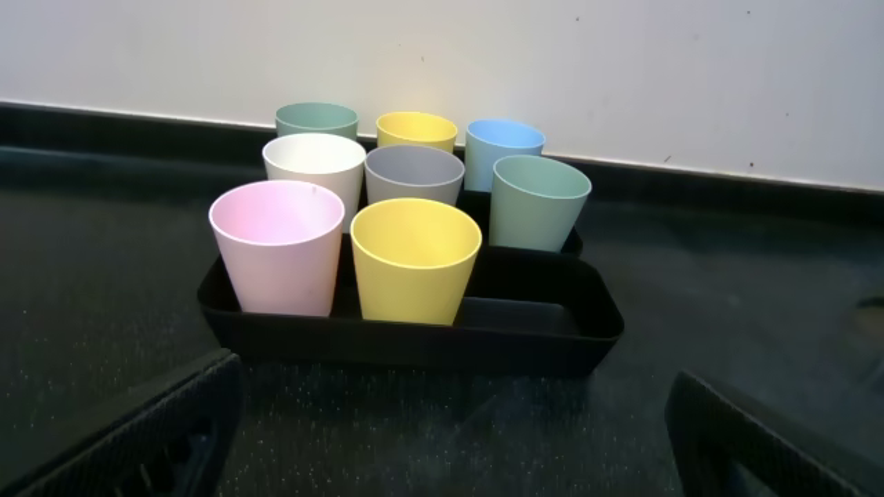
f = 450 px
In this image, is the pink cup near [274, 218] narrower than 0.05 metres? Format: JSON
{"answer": false}
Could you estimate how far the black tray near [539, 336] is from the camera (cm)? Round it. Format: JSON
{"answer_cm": 25}
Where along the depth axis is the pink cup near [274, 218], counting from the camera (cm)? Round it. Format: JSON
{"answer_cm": 28}
